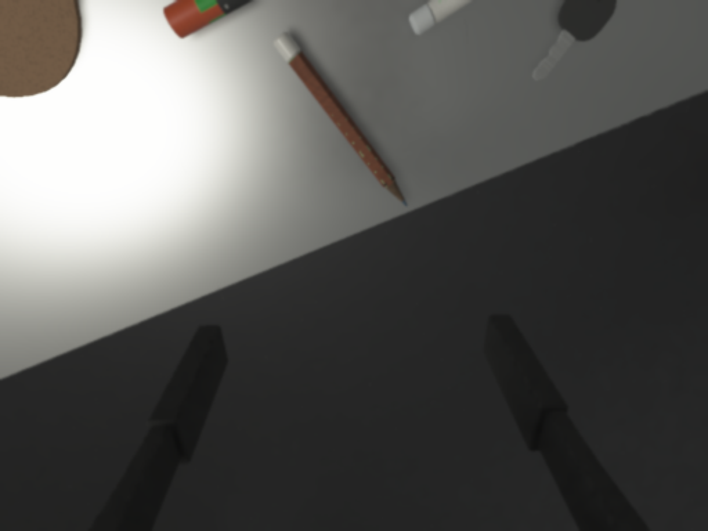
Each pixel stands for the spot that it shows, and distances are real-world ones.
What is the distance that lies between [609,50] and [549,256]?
3.450 ft

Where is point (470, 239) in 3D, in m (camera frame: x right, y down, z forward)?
(0.330, -0.072, 1.131)

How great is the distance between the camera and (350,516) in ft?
5.878

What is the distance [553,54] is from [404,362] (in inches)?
48.19

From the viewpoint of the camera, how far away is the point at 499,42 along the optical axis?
8.23 inches

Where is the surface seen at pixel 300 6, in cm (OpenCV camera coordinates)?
(-2.6, -12.8, 19.8)

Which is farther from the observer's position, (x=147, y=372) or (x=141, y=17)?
(x=147, y=372)

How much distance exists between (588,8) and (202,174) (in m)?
0.223

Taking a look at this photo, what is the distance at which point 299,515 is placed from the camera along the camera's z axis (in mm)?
1772

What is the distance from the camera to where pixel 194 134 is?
226mm

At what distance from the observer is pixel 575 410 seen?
149.6 cm

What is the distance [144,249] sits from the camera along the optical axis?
26.1 centimetres

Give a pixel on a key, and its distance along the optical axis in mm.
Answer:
[577, 28], 204 mm

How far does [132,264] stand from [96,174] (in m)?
0.061

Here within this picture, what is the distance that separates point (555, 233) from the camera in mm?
1129

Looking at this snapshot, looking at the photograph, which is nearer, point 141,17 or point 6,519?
point 141,17

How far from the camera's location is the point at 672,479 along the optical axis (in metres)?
1.737

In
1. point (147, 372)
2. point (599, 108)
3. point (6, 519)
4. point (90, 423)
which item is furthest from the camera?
point (6, 519)

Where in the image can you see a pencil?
(336, 112)
